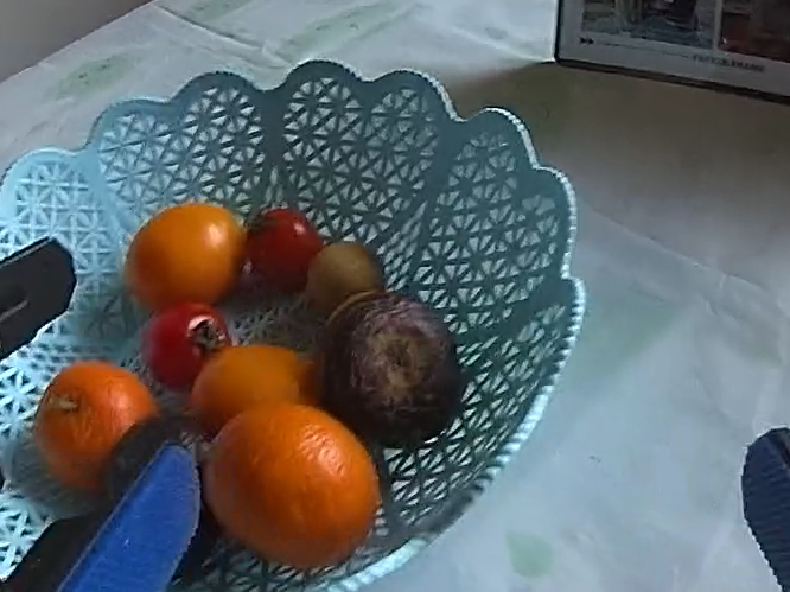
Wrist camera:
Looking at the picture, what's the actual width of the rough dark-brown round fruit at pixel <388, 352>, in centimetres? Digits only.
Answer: 3.7
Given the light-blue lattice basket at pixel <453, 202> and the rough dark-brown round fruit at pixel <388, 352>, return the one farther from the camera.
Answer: light-blue lattice basket
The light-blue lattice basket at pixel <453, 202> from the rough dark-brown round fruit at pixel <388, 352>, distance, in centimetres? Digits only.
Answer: 7.1
